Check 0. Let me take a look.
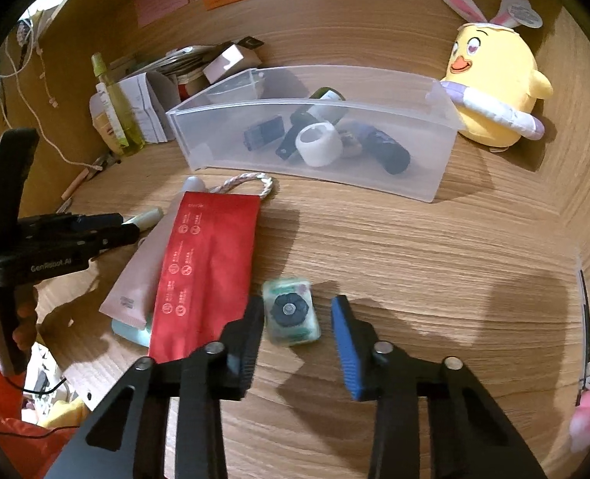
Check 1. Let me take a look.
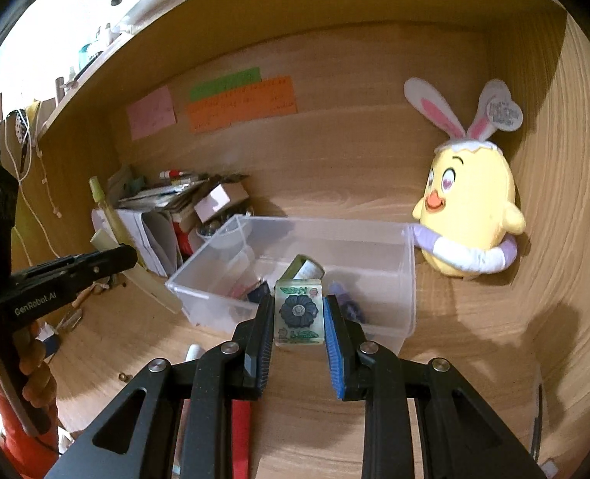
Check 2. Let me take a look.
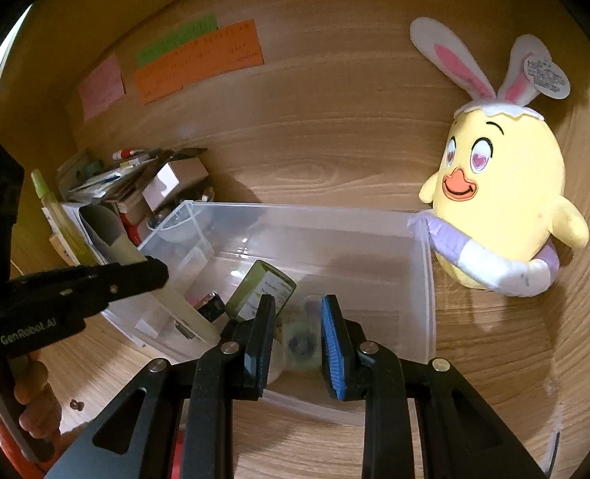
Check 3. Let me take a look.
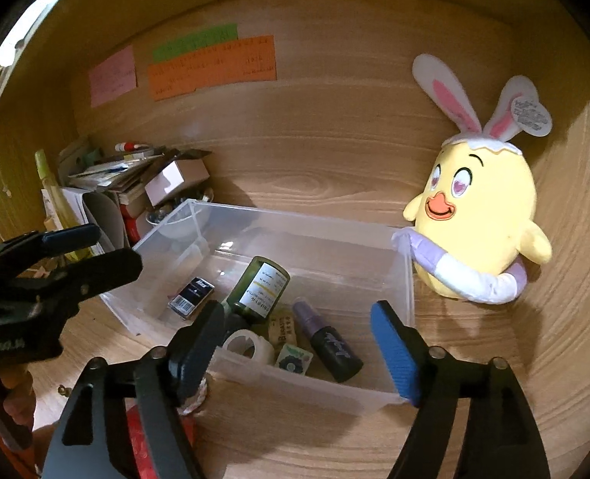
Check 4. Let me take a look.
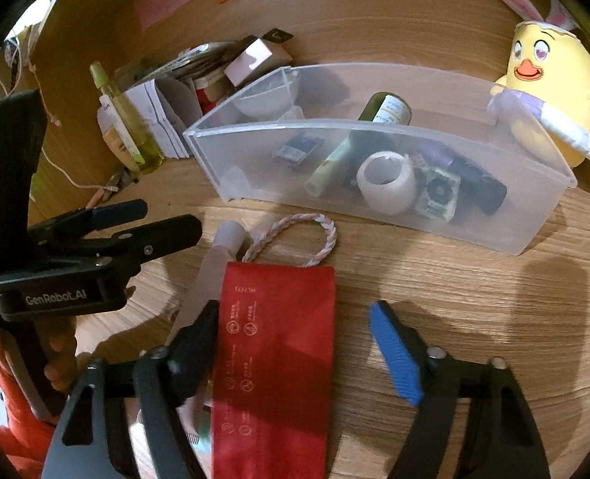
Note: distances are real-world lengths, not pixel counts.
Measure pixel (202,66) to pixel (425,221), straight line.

About 31.2 cm.

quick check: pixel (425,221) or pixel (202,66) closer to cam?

Pixel (425,221) is nearer the lens.

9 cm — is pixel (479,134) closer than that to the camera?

No

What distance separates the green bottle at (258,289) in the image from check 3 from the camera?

20.0 cm or so.

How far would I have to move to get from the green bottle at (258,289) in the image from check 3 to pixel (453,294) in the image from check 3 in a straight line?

Roughly 18.8 cm.

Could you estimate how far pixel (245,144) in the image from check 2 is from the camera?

29.5 cm or so.

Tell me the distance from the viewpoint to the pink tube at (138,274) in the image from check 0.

Depth: 12.7 cm.

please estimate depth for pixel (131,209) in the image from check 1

About 34.4 cm from the camera.

